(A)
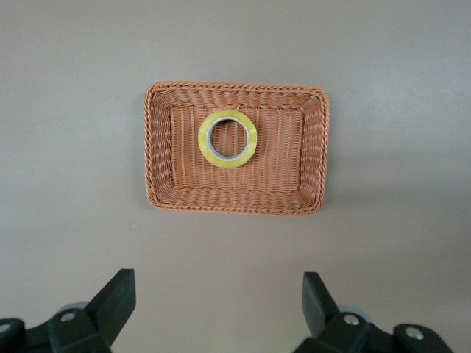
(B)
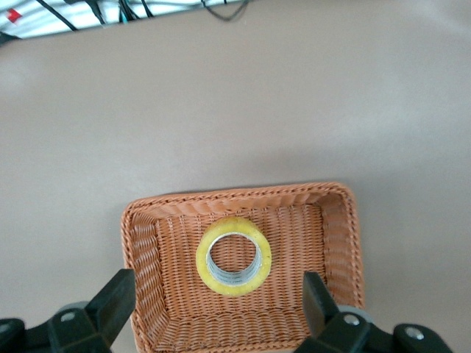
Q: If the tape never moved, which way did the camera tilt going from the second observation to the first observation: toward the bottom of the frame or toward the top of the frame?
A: toward the bottom of the frame
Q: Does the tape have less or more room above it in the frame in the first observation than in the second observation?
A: less
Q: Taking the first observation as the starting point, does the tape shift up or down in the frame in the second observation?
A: down
